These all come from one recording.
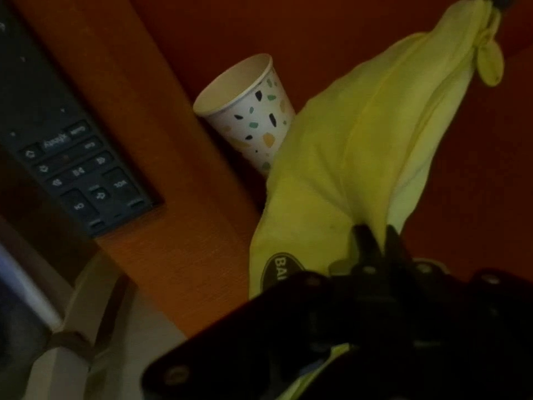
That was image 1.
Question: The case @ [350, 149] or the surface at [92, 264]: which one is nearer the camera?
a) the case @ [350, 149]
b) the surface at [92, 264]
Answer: a

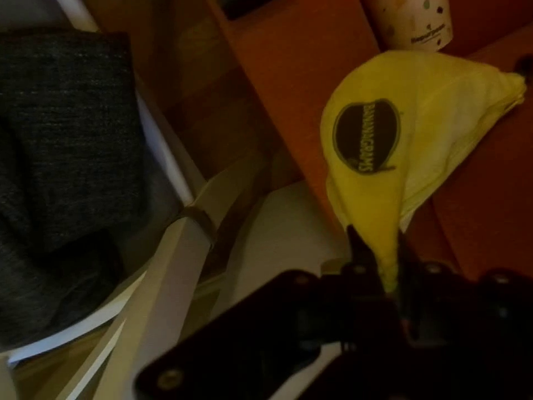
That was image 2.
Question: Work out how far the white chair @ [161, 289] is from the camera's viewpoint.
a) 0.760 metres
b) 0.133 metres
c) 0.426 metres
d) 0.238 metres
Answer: c

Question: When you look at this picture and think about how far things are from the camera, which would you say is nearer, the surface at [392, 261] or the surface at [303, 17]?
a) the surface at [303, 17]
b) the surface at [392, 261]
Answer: b

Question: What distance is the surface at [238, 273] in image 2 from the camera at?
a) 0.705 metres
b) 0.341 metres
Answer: a

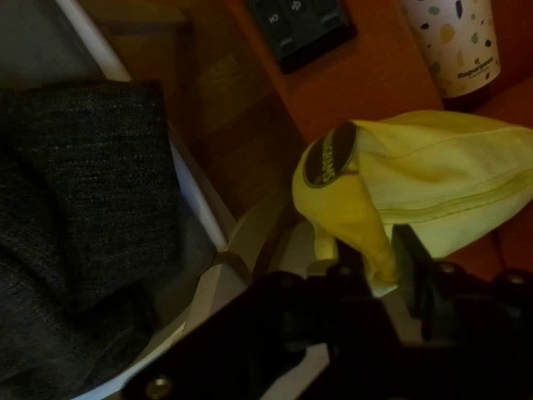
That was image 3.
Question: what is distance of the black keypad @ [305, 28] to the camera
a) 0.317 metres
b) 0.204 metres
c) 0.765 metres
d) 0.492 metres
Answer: b

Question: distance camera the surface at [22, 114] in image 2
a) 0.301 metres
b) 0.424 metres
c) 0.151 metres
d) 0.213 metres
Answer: b

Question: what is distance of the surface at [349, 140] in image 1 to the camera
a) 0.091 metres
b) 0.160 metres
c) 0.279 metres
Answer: b

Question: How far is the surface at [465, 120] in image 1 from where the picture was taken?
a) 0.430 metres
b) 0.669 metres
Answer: a

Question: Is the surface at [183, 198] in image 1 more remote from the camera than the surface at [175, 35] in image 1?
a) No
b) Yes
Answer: a

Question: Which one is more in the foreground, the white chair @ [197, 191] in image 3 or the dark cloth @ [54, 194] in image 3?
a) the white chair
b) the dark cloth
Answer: b

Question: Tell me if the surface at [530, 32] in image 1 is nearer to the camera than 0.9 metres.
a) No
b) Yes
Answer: b

